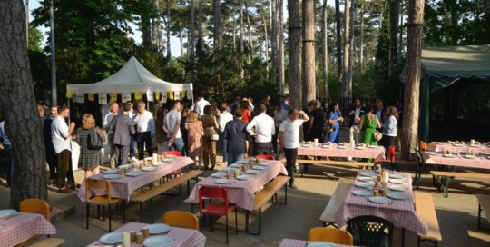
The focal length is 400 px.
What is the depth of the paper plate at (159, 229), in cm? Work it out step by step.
Edge pixels: (148, 229), (170, 227)
Real size ≈ 21.8 cm
Size in the image = √((170 - 148)² + (229 - 227)²) = 22 px
Distance from the camera = focal length · real size / size in the image = 400 · 21.8 / 22 = 396.4 cm
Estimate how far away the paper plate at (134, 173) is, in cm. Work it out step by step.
Edge pixels: (125, 173), (141, 173)
Real size ≈ 24.6 cm
Size in the image = 141 - 125 = 16 px
Distance from the camera = focal length · real size / size in the image = 400 · 24.6 / 16 = 615.0 cm
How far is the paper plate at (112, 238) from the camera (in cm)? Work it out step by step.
Edge pixels: (99, 238), (122, 238)
Real size ≈ 20.9 cm
Size in the image = 122 - 99 = 23 px
Distance from the camera = focal length · real size / size in the image = 400 · 20.9 / 23 = 363.5 cm
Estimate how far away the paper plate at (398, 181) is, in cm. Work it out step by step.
Edge pixels: (389, 180), (405, 181)
Real size ≈ 24.9 cm
Size in the image = √((405 - 389)² + (181 - 180)²) = 16 px
Distance from the camera = focal length · real size / size in the image = 400 · 24.9 / 16 = 622.5 cm
